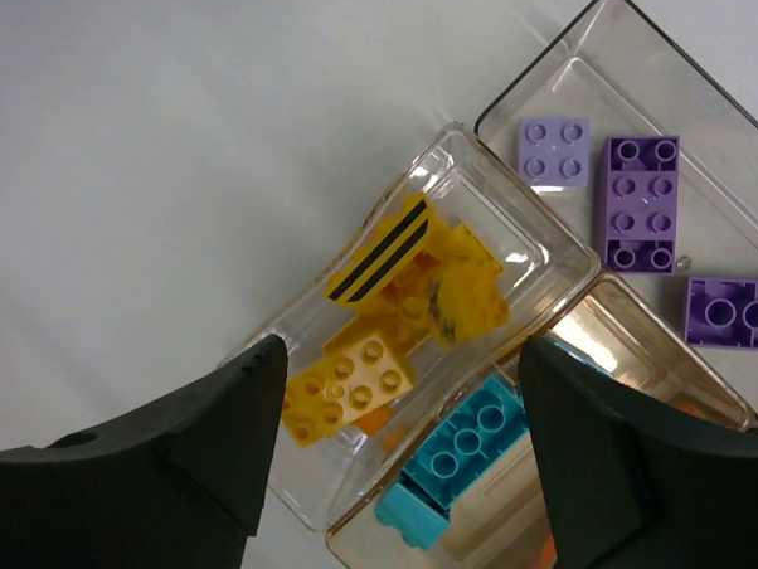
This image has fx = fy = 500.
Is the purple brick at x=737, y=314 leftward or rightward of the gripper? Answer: right
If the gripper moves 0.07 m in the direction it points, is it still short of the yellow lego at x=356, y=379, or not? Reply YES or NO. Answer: NO
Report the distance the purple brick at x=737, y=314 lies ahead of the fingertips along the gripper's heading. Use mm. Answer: 50 mm
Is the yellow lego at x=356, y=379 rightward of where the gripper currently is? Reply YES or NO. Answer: NO
